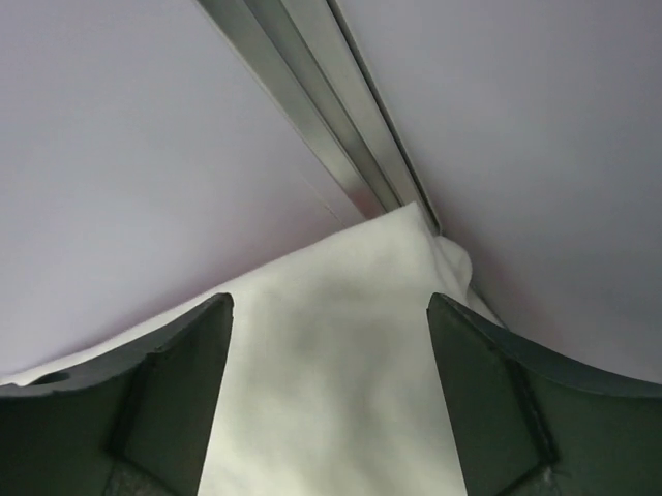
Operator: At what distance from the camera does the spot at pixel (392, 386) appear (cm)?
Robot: 17.4 centimetres.
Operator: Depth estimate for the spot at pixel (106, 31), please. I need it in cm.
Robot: 11.6 centimetres.
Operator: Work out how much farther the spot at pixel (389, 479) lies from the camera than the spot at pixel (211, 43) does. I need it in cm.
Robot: 3.1 centimetres.
